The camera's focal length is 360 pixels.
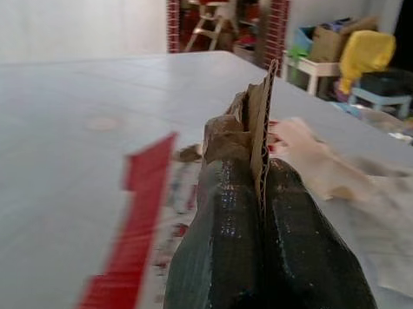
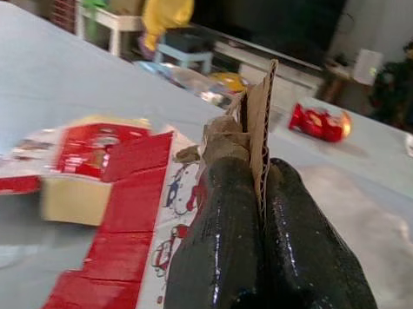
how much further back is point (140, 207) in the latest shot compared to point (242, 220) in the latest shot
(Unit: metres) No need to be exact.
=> 0.16
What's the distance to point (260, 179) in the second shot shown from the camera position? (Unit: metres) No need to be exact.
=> 0.08
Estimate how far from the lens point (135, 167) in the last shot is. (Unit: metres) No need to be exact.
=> 0.25
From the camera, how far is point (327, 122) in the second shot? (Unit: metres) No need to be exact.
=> 1.02
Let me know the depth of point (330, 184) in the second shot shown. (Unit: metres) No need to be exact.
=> 0.35
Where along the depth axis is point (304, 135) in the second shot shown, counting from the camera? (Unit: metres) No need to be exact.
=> 1.05
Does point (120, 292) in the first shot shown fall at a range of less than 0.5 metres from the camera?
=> yep
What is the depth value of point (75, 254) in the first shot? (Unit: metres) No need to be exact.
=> 0.27
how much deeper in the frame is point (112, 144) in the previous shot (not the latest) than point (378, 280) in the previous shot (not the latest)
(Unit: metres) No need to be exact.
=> 0.19
